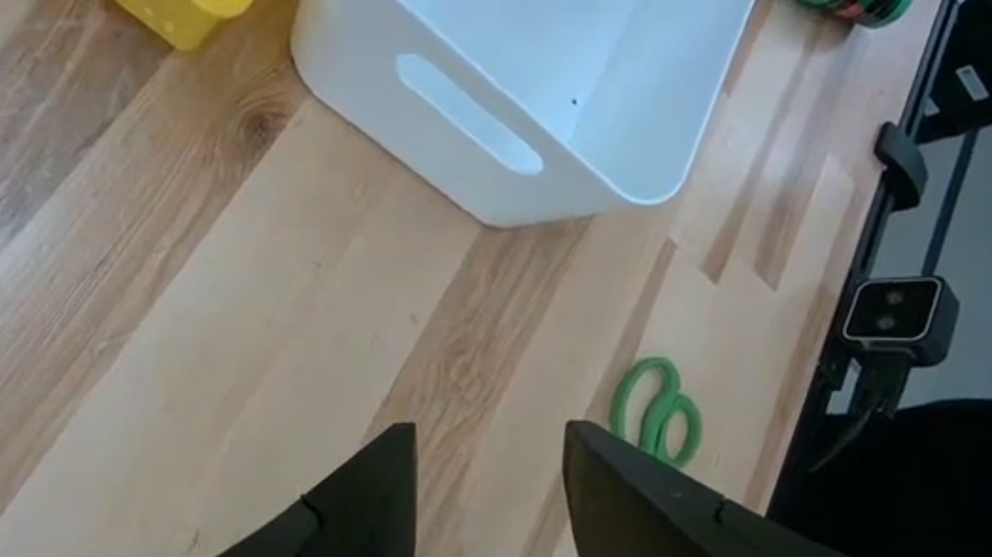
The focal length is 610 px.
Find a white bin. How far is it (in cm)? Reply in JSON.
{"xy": [581, 84], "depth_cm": 29.0}
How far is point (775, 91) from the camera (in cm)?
36.5
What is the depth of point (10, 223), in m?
0.19
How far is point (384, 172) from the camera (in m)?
0.24
